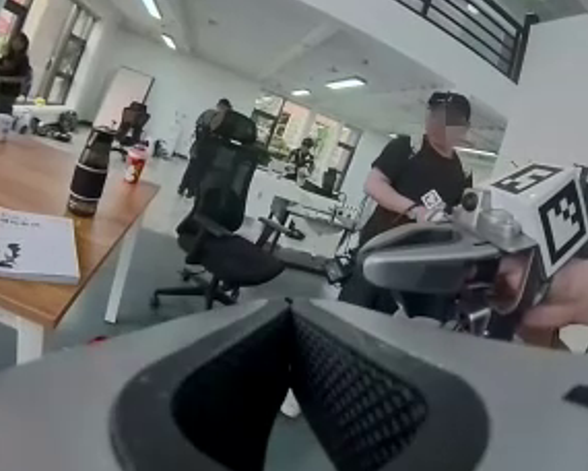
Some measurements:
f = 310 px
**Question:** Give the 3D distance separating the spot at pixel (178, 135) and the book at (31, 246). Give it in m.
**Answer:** distance from the spot at pixel (178, 135) to the book at (31, 246) is roughly 6.19 metres

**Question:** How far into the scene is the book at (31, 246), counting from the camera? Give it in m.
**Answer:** The book at (31, 246) is at a depth of 0.54 metres.

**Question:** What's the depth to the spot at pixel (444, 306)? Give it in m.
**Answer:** Relative to the camera, the spot at pixel (444, 306) sits at a depth of 0.24 metres.

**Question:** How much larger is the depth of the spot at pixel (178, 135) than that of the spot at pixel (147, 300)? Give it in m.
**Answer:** Taking the spot at pixel (147, 300) as the reference, the spot at pixel (178, 135) is farther away by 4.25 metres.

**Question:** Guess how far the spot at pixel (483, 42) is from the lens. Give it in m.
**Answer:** The camera is separated from the spot at pixel (483, 42) by 2.91 metres.

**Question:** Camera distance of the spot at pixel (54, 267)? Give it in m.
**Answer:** The estimated depth of the spot at pixel (54, 267) from the camera is 0.53 metres.

